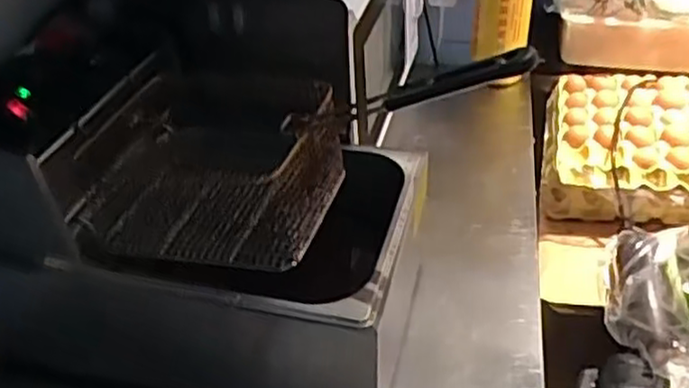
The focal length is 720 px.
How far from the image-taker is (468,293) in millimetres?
809

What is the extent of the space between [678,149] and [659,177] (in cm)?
5.4

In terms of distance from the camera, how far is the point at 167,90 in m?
0.781

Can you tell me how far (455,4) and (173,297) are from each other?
0.720m

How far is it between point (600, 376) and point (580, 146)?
1.124ft

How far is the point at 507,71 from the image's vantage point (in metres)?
0.540

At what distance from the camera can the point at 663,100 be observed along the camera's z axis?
109.6cm

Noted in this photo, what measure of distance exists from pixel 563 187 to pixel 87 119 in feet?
2.273

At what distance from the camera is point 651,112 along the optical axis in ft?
3.542

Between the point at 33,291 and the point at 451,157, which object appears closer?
the point at 33,291

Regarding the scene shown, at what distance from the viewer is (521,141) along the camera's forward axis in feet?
3.725

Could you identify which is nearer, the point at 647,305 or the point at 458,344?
the point at 458,344

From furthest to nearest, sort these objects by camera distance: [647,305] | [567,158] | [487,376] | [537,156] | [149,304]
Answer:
[537,156]
[567,158]
[647,305]
[487,376]
[149,304]

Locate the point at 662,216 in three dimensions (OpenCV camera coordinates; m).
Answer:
(0.465, 0.032, 1.049)

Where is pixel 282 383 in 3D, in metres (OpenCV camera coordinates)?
(-0.057, 0.174, 0.656)

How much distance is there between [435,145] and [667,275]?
0.383m

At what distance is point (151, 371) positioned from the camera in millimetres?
702

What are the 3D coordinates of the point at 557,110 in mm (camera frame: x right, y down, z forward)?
(343, -134, 1155)

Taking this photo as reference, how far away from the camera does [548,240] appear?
1064 mm

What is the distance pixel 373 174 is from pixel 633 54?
625mm

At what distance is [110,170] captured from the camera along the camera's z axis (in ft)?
2.442

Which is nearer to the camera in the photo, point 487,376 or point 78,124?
point 78,124

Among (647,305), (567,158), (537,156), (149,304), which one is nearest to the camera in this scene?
(149,304)
